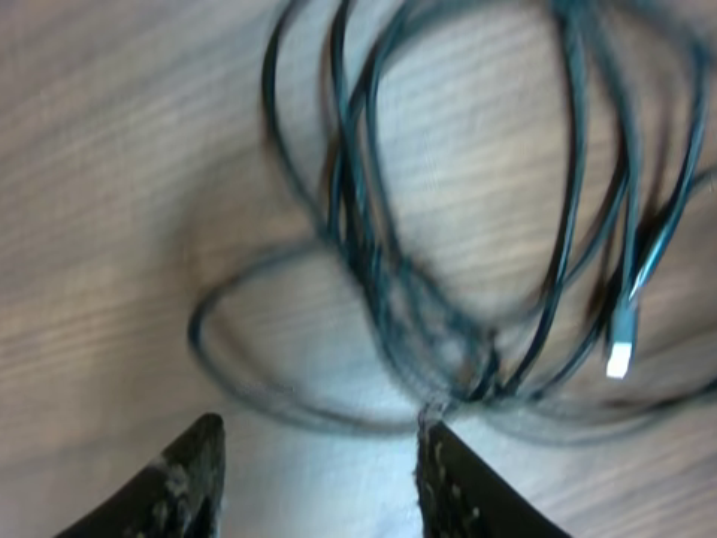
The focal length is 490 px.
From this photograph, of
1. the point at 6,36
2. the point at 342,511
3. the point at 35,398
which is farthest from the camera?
the point at 342,511

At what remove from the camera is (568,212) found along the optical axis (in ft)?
0.710

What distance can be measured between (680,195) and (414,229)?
0.115 meters

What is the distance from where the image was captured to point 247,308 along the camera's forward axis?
8.36 inches

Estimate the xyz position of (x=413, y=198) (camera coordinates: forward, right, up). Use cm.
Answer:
(20.8, 2.3, 3.0)

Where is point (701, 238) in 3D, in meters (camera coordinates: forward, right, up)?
(0.226, 0.154, 0.014)

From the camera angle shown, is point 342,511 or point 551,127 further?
point 342,511

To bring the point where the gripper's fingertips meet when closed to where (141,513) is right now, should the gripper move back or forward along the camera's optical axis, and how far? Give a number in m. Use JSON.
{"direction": "back", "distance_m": 0.038}

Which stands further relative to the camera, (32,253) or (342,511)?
(342,511)

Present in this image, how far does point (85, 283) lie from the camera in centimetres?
20.2

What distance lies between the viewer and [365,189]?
20.5 cm

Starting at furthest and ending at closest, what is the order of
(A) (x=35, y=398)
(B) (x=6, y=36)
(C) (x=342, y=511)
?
(C) (x=342, y=511) > (A) (x=35, y=398) > (B) (x=6, y=36)

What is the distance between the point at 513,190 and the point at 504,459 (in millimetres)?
132

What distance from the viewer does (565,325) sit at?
229 mm

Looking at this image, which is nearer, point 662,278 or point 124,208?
point 124,208

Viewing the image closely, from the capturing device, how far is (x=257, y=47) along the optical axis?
0.188 metres

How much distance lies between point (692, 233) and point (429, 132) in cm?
12.9

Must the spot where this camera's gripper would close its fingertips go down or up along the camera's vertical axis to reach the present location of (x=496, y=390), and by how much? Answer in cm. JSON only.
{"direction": "down", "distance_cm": 2.4}

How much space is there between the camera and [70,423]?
21.7cm

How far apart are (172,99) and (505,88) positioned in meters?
0.135

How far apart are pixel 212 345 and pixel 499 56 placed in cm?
17.2

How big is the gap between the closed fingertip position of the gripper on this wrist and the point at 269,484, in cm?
16.1

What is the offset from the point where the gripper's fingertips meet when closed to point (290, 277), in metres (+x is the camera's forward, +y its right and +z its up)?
(0.116, -0.023, 0.030)

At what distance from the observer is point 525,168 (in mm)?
210

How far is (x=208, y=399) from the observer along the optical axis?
0.220 metres

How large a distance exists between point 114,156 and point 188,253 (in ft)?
0.162

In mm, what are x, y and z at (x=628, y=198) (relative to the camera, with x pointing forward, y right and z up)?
(217, 117, 31)
